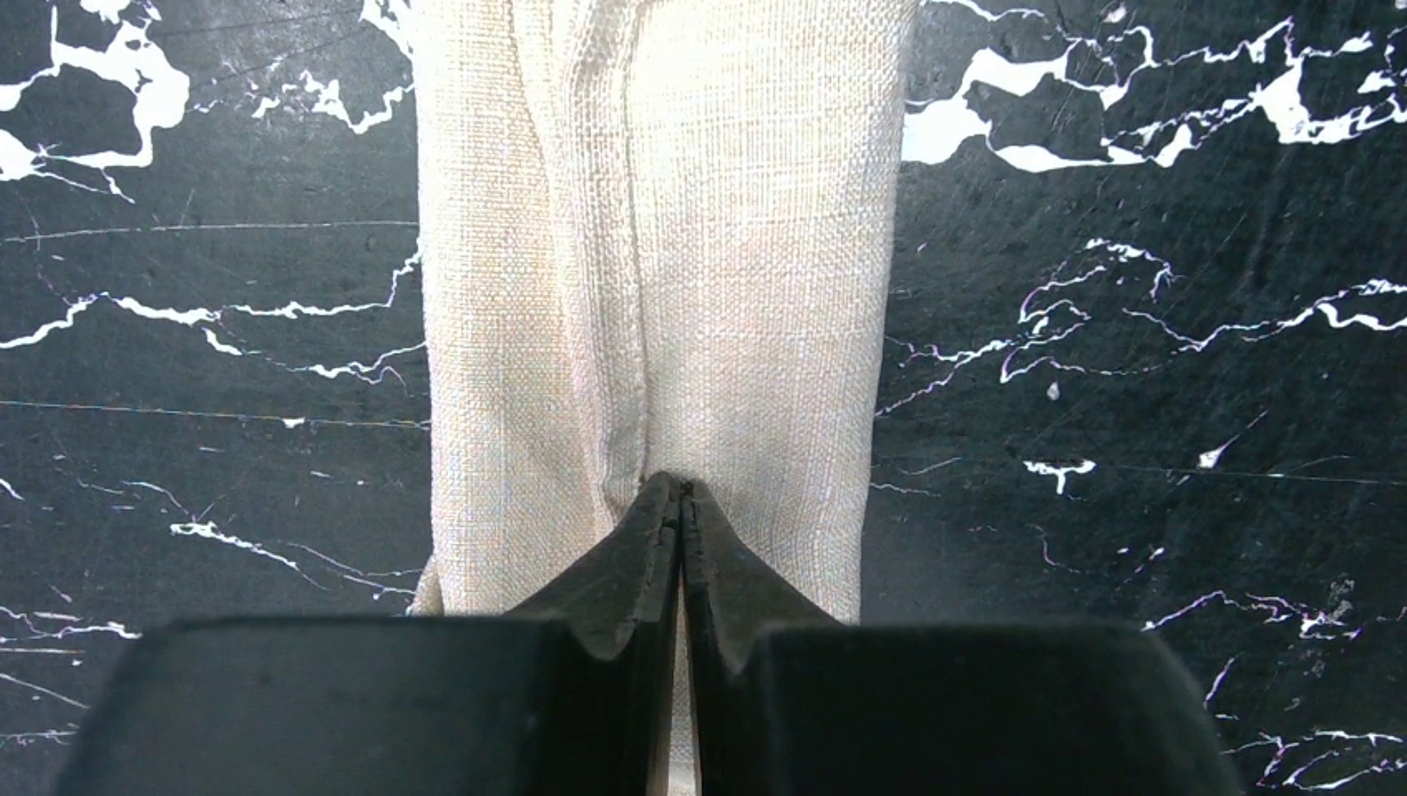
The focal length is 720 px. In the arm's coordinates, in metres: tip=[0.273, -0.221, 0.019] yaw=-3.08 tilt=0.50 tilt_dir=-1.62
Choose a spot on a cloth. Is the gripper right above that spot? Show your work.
Cloth: at (661, 133)
Going straight down, the gripper lands at: (677, 474)
Gap right in the picture ≈ -0.003 m
Gap up in the picture ≈ 0.069 m
Picture right, in the arm's axes = (cos(yaw), sin(yaw)) = (cos(-3.08), sin(-3.08)) = (-0.998, -0.062)
Picture up, in the arm's axes = (-sin(yaw), cos(yaw)) = (0.062, -0.998)
Move = gap right × picture right + gap up × picture up = -0.003 × (-0.998, -0.062) + 0.069 × (0.062, -0.998) = (0.007, -0.069) m
New position = tip + move = (0.273, -0.221) + (0.007, -0.069) = (0.280, -0.290) m
Length of the move = √(0.007² + (-0.069)²) = 0.069 m
Lined up (within 0.02 m)? 0.069 ≥ 0.02, so no
